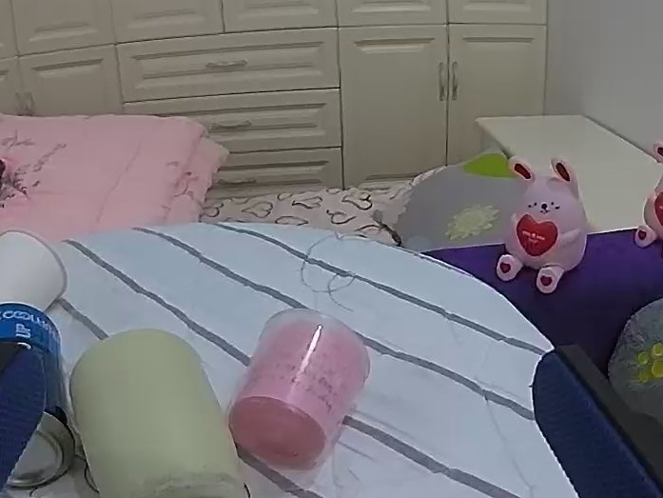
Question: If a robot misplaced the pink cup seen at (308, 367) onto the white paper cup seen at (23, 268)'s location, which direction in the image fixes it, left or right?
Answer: right

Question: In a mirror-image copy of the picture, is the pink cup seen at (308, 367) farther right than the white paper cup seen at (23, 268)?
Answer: no

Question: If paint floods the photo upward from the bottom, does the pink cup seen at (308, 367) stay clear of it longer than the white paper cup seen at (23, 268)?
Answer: no

